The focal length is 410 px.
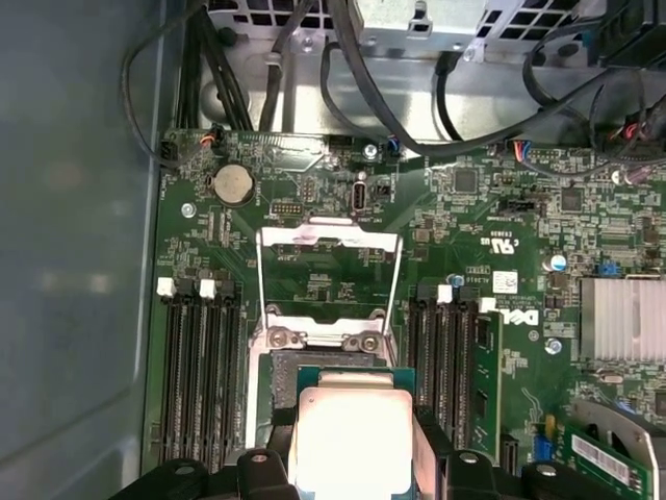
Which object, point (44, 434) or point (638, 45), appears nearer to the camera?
point (44, 434)

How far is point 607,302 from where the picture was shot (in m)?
0.210

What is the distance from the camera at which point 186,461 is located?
4.14 inches

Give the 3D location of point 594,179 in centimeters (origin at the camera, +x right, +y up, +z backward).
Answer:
(14.3, 4.0, -22.2)

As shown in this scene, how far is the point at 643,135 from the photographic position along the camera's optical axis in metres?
0.218

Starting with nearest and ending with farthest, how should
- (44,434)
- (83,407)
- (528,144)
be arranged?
(44,434), (83,407), (528,144)

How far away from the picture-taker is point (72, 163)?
144 mm

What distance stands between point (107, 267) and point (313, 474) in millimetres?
118

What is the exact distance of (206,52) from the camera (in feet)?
0.762

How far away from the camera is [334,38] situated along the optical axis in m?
0.232

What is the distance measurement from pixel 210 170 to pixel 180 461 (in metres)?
0.152

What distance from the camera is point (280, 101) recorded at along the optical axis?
23.6 cm

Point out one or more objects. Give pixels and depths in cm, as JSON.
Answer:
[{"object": "open socket", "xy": [285, 373], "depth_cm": 20.8}, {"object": "cpu", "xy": [349, 432], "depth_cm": 15.0}]

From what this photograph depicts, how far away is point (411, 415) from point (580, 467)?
0.093 m

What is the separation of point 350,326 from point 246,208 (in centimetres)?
8.2

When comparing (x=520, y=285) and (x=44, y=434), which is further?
(x=520, y=285)

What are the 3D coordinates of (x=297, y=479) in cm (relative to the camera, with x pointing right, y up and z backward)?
(-1.2, -8.1, -14.8)

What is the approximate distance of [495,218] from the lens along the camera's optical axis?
0.722 ft
